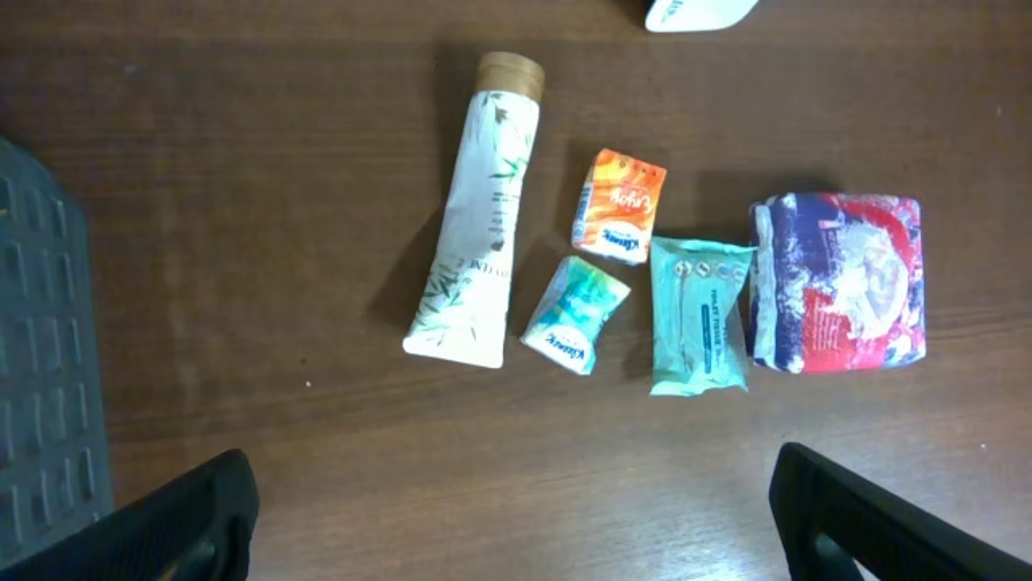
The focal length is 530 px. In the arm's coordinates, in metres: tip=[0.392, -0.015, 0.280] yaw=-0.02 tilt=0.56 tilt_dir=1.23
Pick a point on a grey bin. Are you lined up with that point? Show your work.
Grey bin: at (55, 468)
Going straight down, the gripper lands at: (437, 367)
Gap right in the image ≈ -0.195 m
Gap up in the image ≈ -0.047 m
Image right, in the arm's axes = (cos(yaw), sin(yaw)) = (cos(-0.02), sin(-0.02)) = (1.000, -0.020)
Image up, in the arm's axes = (-sin(yaw), cos(yaw)) = (0.020, 1.000)
Move = gap right × image right + gap up × image up = -0.195 × (1.000, -0.020) + (-0.047) × (0.020, 1.000) = (-0.196, -0.043) m
Target = tip + move = (0.392, -0.015) + (-0.196, -0.043) = (0.196, -0.058) m
Length of the move = √((-0.196)² + (-0.043)²) = 0.201 m
Lined up (within 0.02 m)? 0.201 ≥ 0.02, so no
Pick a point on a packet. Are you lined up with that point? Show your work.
Packet: at (700, 267)
Going straight down, the gripper lands at: (437, 367)
Gap right in the image ≈ 0.189 m
Gap up in the image ≈ 0.076 m
Image right, in the arm's axes = (cos(yaw), sin(yaw)) = (cos(-0.02), sin(-0.02)) = (1.000, -0.020)
Image up, in the arm's axes = (-sin(yaw), cos(yaw)) = (0.020, 1.000)
Move = gap right × image right + gap up × image up = 0.189 × (1.000, -0.020) + 0.076 × (0.020, 1.000) = (0.191, 0.072) m
Target = tip + move = (0.392, -0.015) + (0.191, 0.072) = (0.583, 0.057) m
Length of the move = √(0.191² + 0.072²) = 0.204 m
Lined up (within 0.02 m)? 0.204 ≥ 0.02, so no
